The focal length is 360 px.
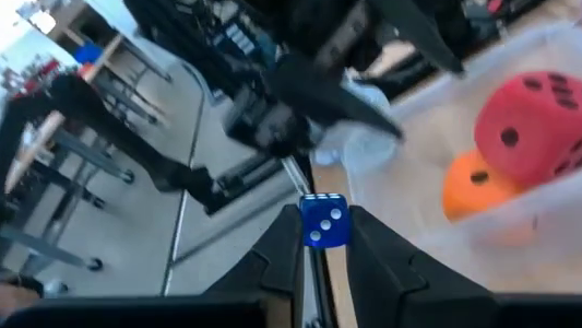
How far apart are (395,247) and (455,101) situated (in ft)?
1.82

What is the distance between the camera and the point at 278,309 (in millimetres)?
46

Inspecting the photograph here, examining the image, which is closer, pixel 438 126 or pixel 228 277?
pixel 228 277

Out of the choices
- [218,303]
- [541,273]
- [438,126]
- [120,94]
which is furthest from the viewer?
[120,94]

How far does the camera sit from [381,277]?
71mm

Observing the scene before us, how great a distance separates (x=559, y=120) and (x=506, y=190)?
8.9 cm

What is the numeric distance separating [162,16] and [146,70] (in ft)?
16.26

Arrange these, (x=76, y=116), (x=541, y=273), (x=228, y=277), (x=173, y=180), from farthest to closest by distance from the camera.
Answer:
(x=173, y=180)
(x=76, y=116)
(x=541, y=273)
(x=228, y=277)

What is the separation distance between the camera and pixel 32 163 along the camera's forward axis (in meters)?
3.40

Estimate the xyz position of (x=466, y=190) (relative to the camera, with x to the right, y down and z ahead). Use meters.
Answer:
(0.183, 0.028, 0.368)

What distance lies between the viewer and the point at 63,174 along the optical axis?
3622 mm

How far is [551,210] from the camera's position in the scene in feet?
0.85

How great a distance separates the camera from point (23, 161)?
3042 mm

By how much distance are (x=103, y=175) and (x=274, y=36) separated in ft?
14.27

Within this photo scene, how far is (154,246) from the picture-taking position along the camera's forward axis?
9.092 ft

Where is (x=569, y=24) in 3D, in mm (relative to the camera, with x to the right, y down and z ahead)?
(405, -202, 507)

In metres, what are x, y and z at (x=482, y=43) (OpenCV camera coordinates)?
(0.318, -0.201, 0.584)

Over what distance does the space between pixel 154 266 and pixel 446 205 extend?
2.58m

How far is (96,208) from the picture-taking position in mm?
3765

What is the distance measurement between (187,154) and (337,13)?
3208 millimetres

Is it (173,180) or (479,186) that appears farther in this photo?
(173,180)

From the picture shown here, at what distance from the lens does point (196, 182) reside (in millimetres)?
786

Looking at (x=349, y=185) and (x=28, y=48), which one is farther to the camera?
(x=28, y=48)
